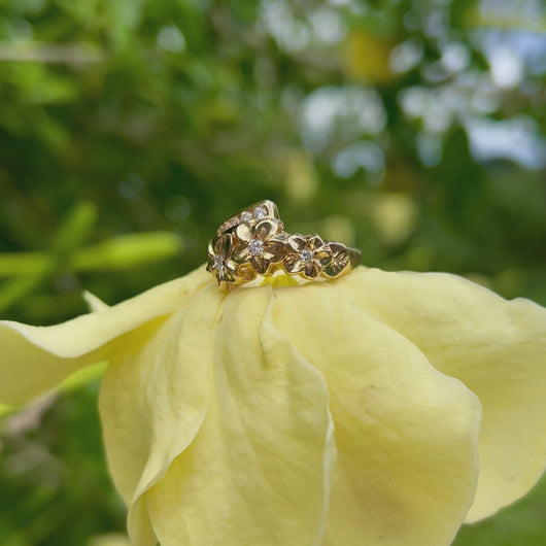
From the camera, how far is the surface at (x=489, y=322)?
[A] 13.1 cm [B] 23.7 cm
A
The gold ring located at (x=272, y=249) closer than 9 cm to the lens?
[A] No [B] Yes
A
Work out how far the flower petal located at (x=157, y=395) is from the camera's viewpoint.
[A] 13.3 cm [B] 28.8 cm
A
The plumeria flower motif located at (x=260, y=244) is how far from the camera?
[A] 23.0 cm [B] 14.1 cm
B
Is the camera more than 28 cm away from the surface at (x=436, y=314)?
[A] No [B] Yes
A
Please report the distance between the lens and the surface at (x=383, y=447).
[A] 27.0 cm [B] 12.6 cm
B
